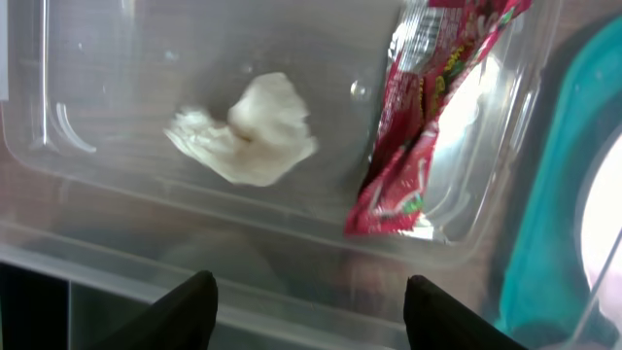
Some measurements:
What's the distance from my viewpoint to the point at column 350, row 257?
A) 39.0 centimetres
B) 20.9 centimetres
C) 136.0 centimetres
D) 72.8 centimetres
B
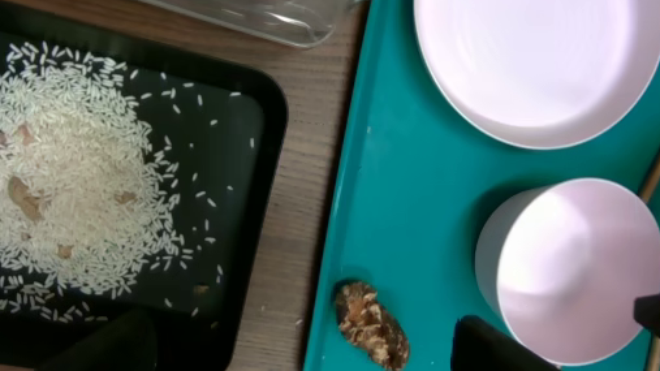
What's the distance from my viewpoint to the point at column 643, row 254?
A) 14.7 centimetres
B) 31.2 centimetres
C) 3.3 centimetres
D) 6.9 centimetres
B
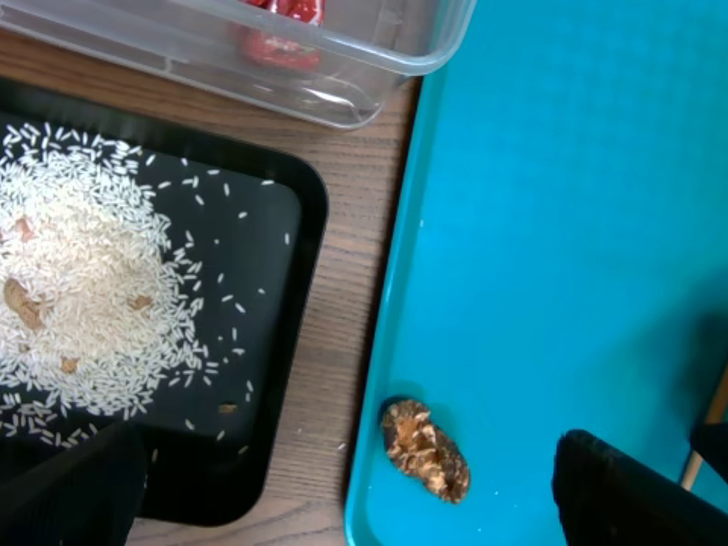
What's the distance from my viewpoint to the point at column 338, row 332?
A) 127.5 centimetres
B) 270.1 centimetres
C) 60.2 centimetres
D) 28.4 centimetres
D
